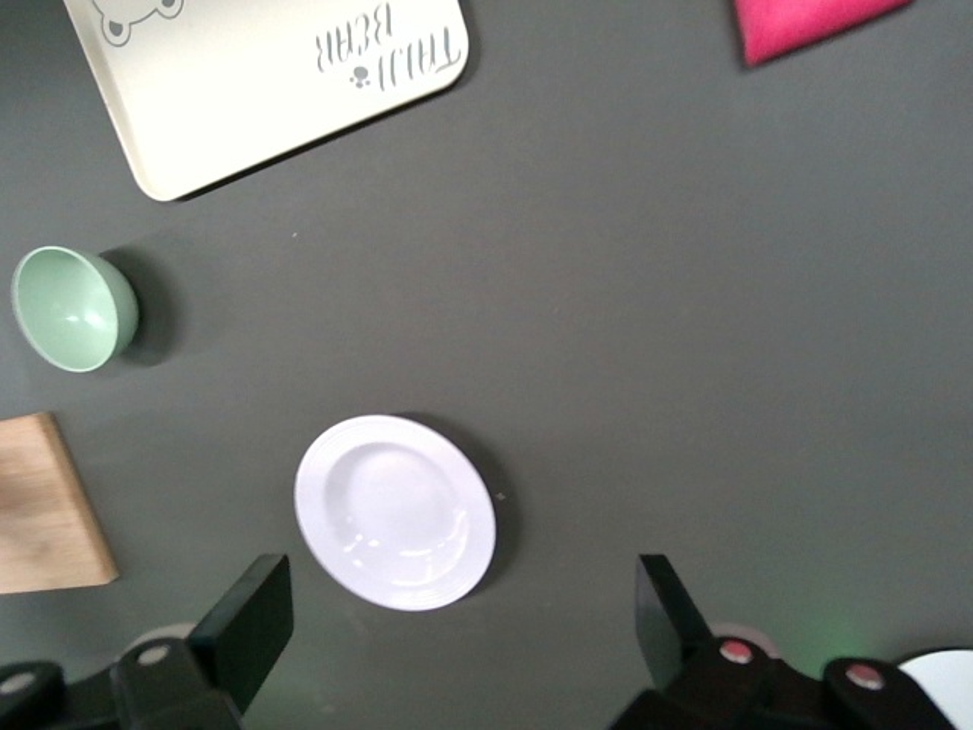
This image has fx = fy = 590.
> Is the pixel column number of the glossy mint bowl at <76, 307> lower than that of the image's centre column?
yes
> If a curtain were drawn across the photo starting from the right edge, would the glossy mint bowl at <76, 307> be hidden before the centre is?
no
